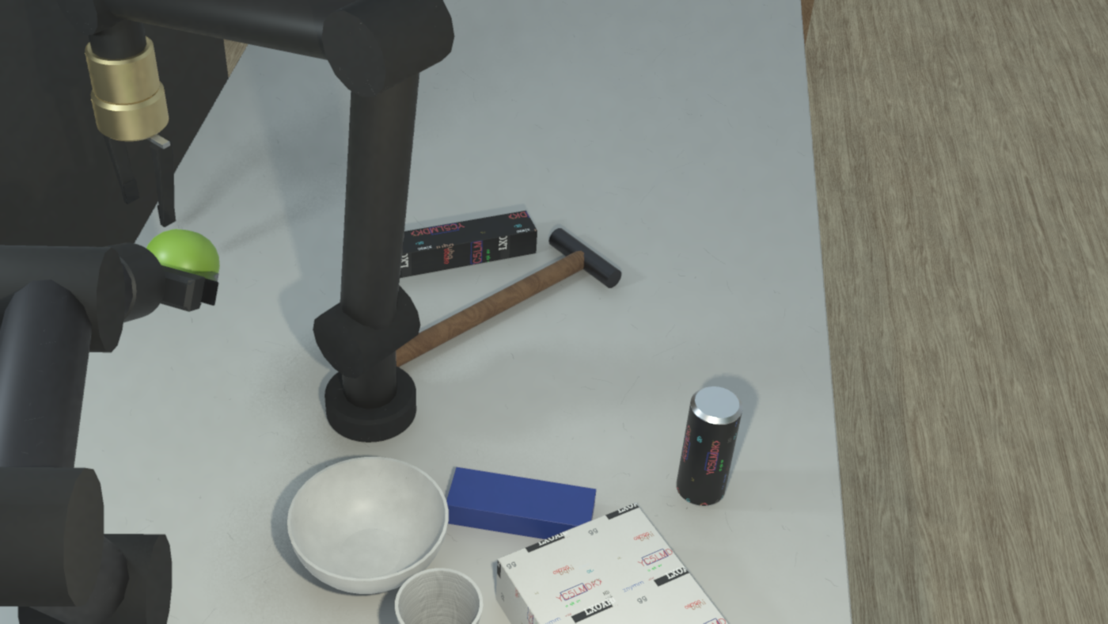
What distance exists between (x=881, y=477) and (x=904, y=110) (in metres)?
1.312

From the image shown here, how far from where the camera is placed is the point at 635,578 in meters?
1.222

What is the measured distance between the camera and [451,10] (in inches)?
85.19

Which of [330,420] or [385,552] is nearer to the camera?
[385,552]

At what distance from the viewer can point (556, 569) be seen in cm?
122.4

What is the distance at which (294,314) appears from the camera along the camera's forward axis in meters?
1.572

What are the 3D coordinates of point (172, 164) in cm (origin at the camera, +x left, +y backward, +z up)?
(44.0, -149.1, 17.0)

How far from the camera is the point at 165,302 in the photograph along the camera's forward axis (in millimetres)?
1245

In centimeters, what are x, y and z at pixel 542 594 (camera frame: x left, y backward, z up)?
(1.1, -120.2, -26.2)

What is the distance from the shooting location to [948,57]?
3574mm

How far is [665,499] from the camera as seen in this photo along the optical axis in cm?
138.3

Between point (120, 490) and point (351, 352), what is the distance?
28.4cm

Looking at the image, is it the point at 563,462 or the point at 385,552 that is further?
the point at 563,462

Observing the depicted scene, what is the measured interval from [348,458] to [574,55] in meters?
0.917

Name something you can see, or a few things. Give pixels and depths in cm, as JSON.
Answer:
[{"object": "can", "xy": [708, 445], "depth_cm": 131.2}, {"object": "box", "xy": [468, 243], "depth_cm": 163.5}]

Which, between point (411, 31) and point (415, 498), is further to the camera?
point (415, 498)

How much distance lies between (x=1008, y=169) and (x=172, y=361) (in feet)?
7.609

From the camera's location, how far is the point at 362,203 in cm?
121.2
